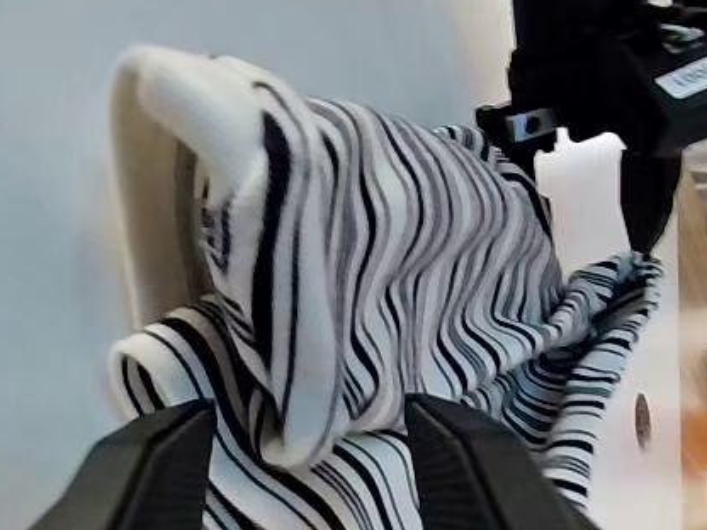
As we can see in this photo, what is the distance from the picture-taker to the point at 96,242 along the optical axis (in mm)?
125

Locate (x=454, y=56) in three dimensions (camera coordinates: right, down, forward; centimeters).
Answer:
(5.1, -10.4, 28.6)

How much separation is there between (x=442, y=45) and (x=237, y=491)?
0.796 feet

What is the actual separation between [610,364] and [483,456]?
17.5 cm

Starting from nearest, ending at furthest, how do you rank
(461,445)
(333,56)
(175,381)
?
(461,445) → (175,381) → (333,56)

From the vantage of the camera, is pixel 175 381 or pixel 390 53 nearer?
pixel 175 381

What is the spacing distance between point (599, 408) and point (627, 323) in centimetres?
4.8

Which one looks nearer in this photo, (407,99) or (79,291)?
(79,291)

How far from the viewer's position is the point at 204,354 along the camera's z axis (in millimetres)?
104

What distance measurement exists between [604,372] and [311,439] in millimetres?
156

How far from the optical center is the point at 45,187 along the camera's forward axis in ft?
0.397

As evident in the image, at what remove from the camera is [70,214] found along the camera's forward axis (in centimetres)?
12.3

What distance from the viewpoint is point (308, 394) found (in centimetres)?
10.7

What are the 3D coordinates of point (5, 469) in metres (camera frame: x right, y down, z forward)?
(-0.074, 0.043, 0.101)

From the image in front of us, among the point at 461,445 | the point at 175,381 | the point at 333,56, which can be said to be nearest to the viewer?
the point at 461,445

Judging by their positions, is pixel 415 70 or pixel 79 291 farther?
pixel 415 70

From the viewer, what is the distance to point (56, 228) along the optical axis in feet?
0.395

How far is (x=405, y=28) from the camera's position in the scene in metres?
0.256

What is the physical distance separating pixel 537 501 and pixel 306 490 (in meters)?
0.066

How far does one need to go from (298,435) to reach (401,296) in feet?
0.181

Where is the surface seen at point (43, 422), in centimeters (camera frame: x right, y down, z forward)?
(-6.9, 3.5, 10.8)

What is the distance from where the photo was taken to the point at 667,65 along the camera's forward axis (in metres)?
0.197

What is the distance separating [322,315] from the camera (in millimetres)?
107
